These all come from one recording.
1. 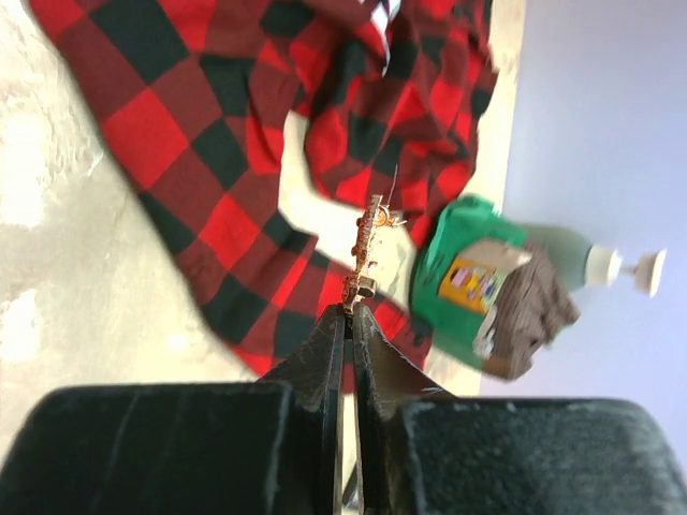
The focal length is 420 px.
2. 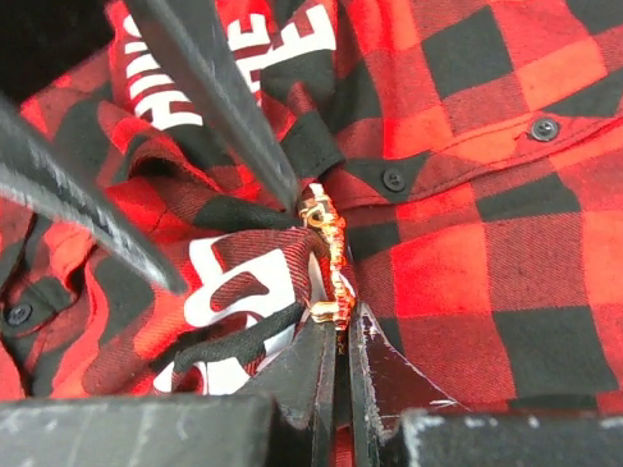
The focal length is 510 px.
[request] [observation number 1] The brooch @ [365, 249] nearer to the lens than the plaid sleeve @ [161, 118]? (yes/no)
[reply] yes
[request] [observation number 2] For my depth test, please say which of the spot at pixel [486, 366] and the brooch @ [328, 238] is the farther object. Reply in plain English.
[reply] Looks like the spot at pixel [486, 366].
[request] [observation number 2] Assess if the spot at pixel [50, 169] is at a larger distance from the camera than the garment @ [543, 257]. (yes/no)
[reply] no
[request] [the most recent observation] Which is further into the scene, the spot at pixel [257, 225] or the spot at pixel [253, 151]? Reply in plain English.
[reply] The spot at pixel [257, 225] lies farther out.
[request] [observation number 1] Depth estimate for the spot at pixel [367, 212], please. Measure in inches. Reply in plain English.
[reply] 5.0 in.
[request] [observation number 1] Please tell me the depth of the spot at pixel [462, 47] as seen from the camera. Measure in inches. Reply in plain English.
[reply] It's about 16.3 in away.
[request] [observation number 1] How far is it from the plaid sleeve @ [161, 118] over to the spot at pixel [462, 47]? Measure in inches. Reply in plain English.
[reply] ~12.3 in
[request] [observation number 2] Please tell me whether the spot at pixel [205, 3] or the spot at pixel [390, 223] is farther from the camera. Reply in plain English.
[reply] The spot at pixel [390, 223] is further away.
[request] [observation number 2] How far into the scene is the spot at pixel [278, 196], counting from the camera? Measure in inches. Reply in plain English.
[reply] The camera is 5.5 in from the spot at pixel [278, 196].
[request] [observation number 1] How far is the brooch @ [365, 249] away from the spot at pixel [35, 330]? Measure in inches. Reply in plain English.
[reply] It's about 7.5 in.
